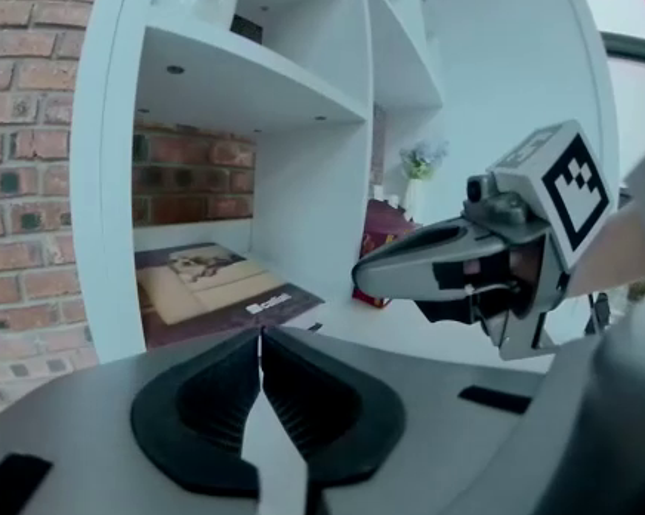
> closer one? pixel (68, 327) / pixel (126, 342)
pixel (126, 342)
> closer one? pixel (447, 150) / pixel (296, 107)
pixel (296, 107)
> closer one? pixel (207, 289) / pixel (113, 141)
pixel (113, 141)
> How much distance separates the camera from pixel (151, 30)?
0.061 metres
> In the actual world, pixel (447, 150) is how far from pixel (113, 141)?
0.969 metres
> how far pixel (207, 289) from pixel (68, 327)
0.359 metres
